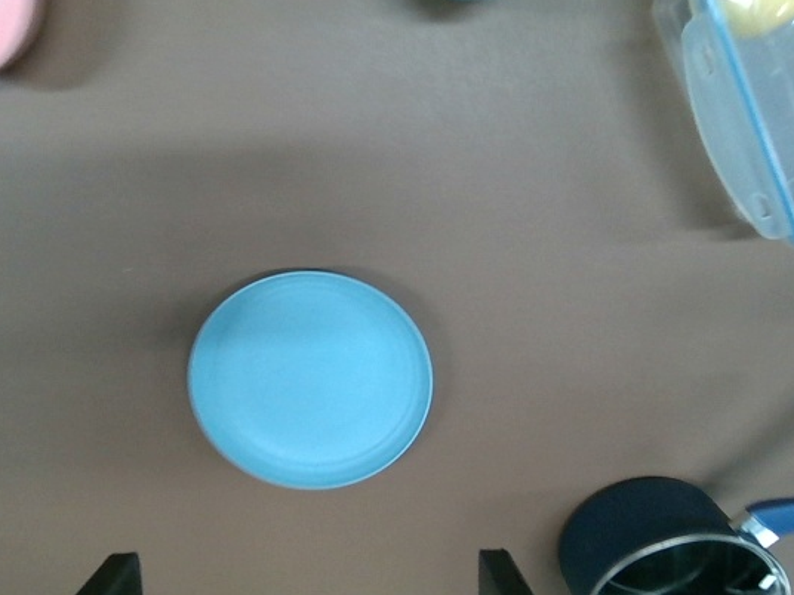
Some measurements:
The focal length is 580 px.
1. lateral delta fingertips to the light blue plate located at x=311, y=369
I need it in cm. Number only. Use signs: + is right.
-1.9
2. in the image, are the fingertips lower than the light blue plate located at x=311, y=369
yes
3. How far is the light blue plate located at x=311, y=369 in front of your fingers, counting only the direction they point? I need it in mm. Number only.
326
